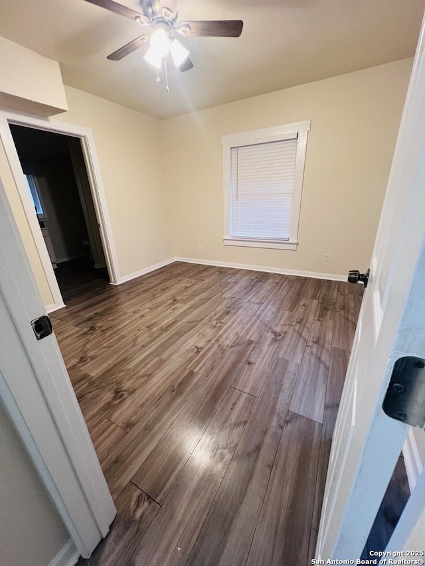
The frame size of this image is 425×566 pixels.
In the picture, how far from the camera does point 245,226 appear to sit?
3705 millimetres

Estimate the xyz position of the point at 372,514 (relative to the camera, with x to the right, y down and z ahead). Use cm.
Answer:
(28, 40, 37)

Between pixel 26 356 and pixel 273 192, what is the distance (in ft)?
11.5

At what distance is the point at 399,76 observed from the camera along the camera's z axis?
2.34m

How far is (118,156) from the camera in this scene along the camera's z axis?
3.22 metres

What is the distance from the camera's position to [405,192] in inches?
14.4

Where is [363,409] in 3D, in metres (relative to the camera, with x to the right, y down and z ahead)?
(0.26, 0.22, 0.37)

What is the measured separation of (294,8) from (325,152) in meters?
1.57

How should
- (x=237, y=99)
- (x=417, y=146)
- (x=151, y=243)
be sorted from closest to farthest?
(x=417, y=146) < (x=237, y=99) < (x=151, y=243)

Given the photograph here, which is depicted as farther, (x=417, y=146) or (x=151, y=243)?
(x=151, y=243)

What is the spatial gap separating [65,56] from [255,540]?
3710mm

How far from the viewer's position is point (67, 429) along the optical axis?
635mm

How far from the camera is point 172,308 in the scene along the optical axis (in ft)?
8.64

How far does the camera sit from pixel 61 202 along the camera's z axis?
5246 millimetres

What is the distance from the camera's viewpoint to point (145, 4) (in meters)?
1.46

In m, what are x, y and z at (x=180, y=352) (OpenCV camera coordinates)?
(-0.27, 0.61, 1.85)

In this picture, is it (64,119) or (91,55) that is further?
(64,119)

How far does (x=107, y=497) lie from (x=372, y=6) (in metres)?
3.40

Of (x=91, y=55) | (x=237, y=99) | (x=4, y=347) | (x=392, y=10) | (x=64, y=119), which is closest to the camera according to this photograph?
(x=4, y=347)

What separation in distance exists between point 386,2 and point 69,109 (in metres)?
3.19

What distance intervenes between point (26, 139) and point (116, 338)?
3.88 m

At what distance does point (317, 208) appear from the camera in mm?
3094

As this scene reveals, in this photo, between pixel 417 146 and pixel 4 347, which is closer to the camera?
pixel 417 146
